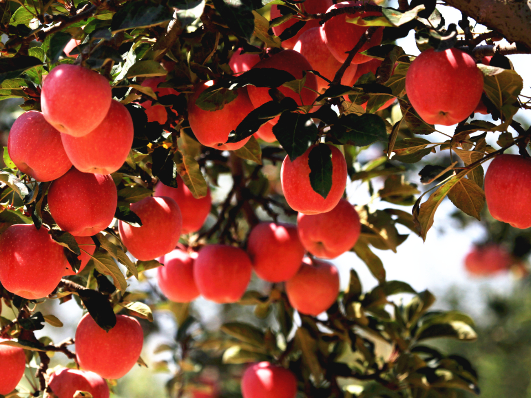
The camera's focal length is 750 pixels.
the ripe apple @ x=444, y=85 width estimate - 8 cm
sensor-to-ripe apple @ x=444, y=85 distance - 76 cm
